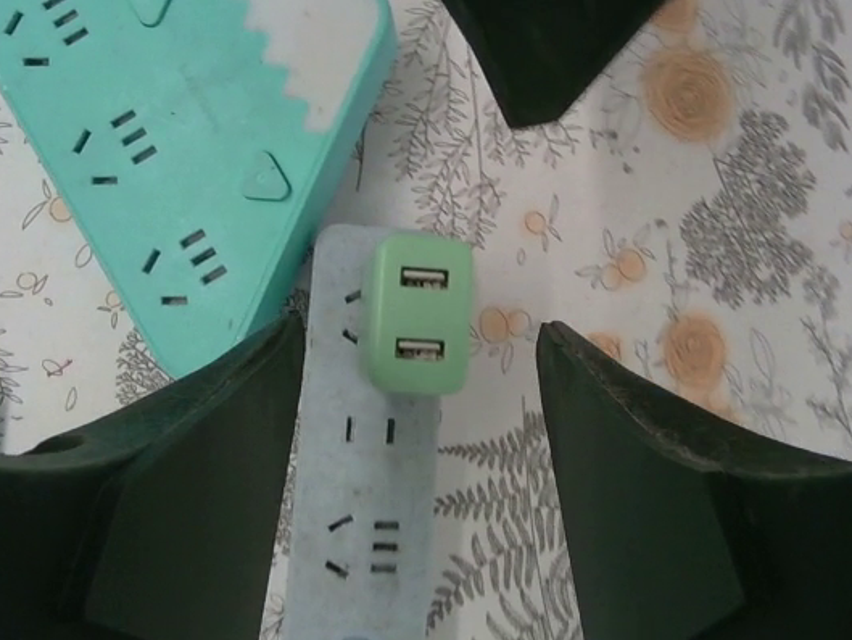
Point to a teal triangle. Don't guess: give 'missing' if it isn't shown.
(168, 110)

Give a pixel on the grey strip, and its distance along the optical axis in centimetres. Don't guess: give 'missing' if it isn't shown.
(368, 487), 19.6cm

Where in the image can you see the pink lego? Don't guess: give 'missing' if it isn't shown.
missing

